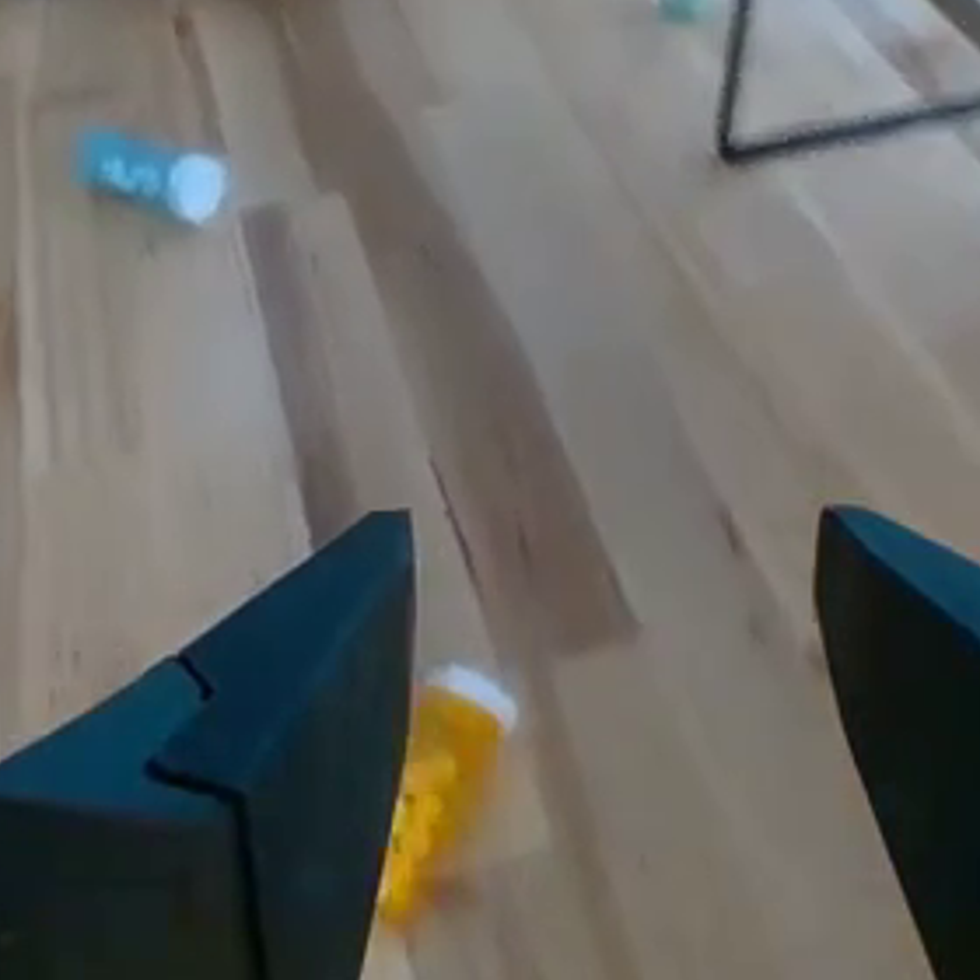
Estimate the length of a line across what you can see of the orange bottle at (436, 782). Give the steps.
Actual span: about 6.4 cm
Edges: (382, 915), (482, 672)
Span in the image = sqrt((482 - 382)^2 + (915 - 672)^2) = 263 px
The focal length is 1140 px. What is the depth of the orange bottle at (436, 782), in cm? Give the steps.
Depth = focal length * actual span / span in the image = 1140 * 6.4 / 263 = 27.7 cm
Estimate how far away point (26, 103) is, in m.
0.519
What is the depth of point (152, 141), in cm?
49.9
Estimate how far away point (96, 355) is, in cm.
41.4
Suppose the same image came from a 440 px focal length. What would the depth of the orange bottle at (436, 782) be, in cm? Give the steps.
Depth = focal length * actual span / span in the image = 440 * 6.4 / 263 = 10.7 cm
